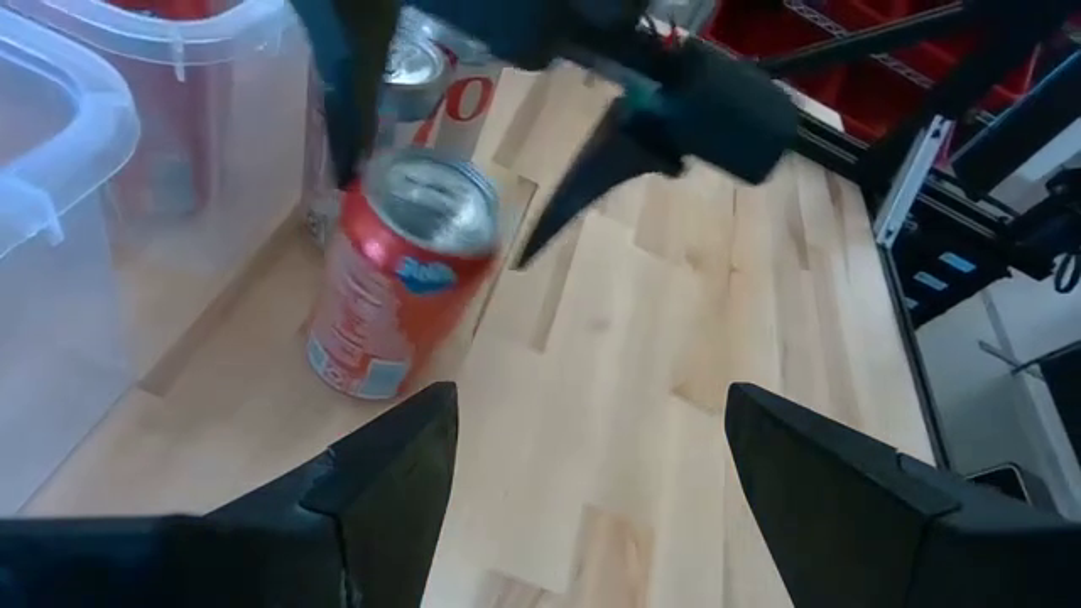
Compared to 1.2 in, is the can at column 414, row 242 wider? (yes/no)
yes
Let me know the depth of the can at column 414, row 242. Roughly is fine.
about 20 cm
